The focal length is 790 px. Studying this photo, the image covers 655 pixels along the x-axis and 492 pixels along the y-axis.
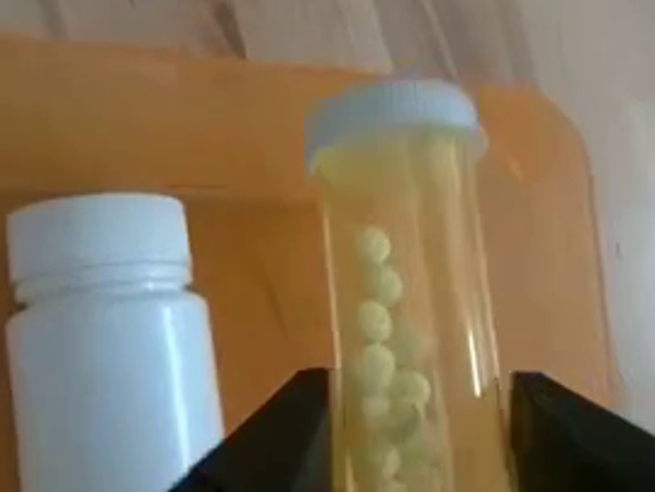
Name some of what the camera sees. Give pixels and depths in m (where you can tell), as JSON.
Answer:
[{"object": "clear yellowish pill bottle", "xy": [402, 312]}, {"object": "white bottle", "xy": [113, 373], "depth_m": 0.147}]

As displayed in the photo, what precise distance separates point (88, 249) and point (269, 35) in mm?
94

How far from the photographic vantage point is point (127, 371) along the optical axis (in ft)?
0.486

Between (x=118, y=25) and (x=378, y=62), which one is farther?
(x=378, y=62)

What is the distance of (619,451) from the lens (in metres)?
0.076

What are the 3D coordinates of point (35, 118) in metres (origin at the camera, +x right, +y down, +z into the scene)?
(-0.069, -0.030, 0.189)

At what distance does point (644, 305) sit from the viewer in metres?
0.255

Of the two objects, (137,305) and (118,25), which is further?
(118,25)

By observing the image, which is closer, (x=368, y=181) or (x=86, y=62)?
(x=368, y=181)

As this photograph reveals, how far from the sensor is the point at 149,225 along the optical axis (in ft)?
0.519

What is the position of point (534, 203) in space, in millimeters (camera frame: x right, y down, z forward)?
(65, -13, 245)

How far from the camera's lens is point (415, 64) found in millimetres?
237

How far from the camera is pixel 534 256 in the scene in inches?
9.48

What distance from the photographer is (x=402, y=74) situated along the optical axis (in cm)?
23.5

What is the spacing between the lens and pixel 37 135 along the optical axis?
0.619ft

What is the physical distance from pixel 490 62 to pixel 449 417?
0.565 ft

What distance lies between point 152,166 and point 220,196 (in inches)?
0.72

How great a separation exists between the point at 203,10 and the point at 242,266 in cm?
7.0
